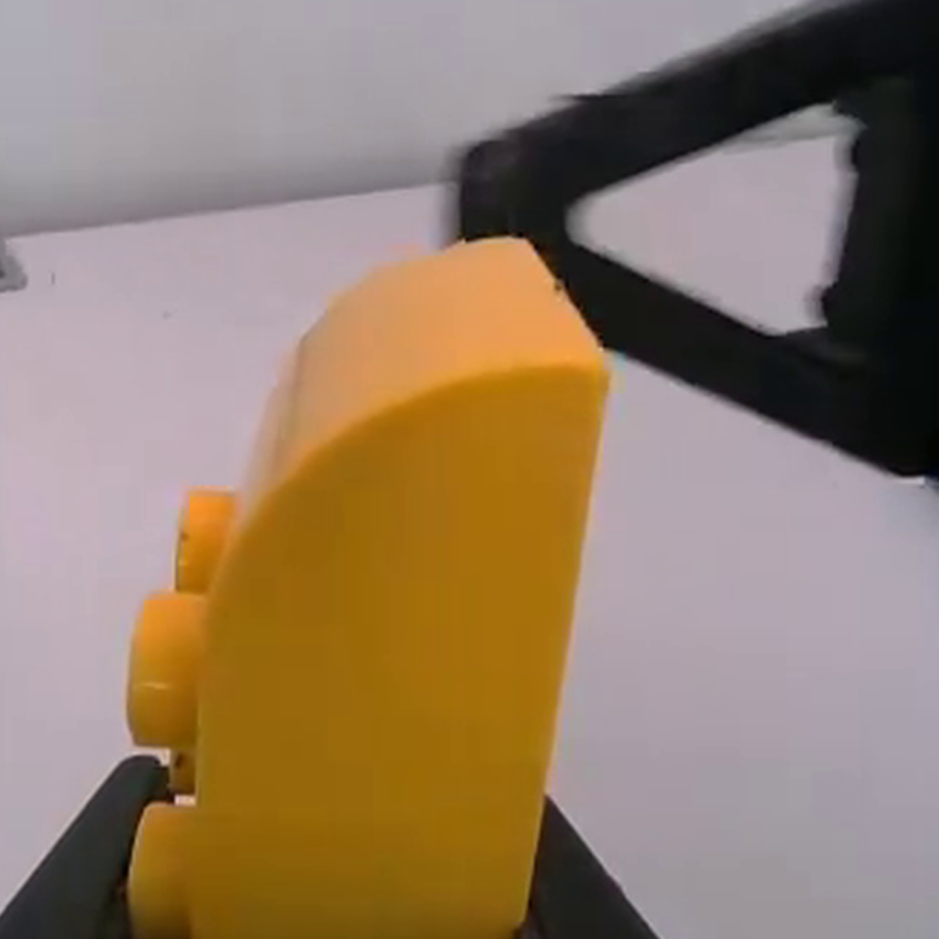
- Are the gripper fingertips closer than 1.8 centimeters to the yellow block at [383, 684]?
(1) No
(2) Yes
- 1
